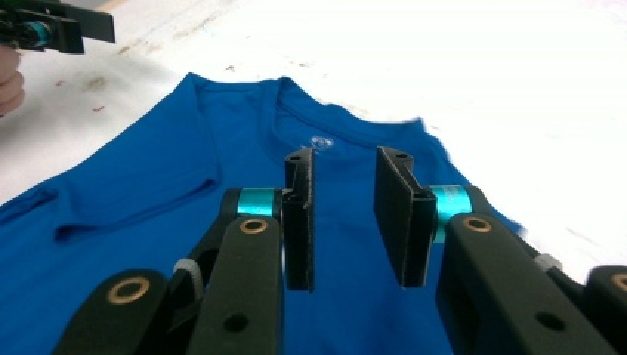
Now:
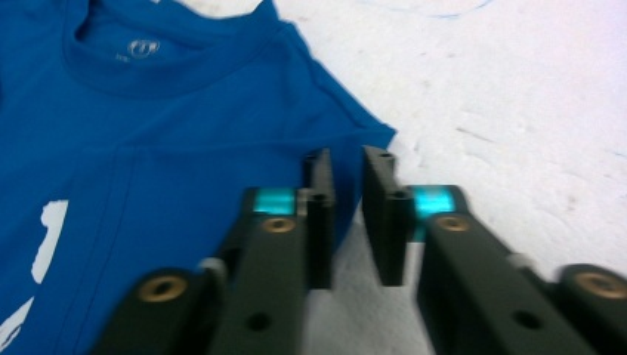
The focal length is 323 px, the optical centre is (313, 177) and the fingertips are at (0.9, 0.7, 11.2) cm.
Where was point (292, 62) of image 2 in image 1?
[438, 166]
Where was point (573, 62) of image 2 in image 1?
out of view
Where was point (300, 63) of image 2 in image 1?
[443, 167]
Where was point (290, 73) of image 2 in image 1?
[436, 174]
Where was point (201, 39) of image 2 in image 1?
[362, 138]
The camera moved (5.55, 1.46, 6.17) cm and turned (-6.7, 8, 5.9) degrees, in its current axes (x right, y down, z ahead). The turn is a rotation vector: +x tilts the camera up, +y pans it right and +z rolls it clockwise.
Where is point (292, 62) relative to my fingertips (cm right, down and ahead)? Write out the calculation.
In image 1: (438, 166)
Lens distortion: small
Corrected for the turn = (438, 166) rotated by (6.7, -8, -5.9) degrees = (386, 119)
Parallax in x = 386 - 292 = 94 px
Pixels from centre = 386 - 313 = 73 px
Depth = (focal length * move right - pixels from centre * move ahead) / parallax = (323 * 5.55 - 73 * 6.17) / 94 = (1792.65 - 450.41) / 94 = 1342.24 / 94 = 14.3 cm
Right of the camera = (x - centre x) * depth / focal length = (292 - 313) * 14.3 / 323 = -0.9 cm
Down from the camera = (y - centre y) * depth / focal length = (62 - 177) * 14.3 / 323 = -5.1 cm
Offset = (right, down, depth) - fingertips = (-0.9, -5.1, 14.3) - (0.9, 0.7, 11.2) = (-1.8, -5.8, 3.1) cm
If I closed now, would that point be between the fingertips? no
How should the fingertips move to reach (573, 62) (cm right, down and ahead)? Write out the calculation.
In image 1: out of view, so can't triangulate
Estimated depth: about 13.9 cm
Right of the camera = (x - centre x) * depth / focal length = (573 - 313) * 13.9 / 323 = 11.2 cm
Down from the camera = (y - centre y) * depth / focal length = (62 - 177) * 13.9 / 323 = -4.9 cm
Offset = (right, down, depth) - fingertips = (11.2, -4.9, 13.9) - (0.9, 0.7, 11.2) = (10.3, -5.6, 2.7) cm
If I closed now, would that point be between the fingertips? no
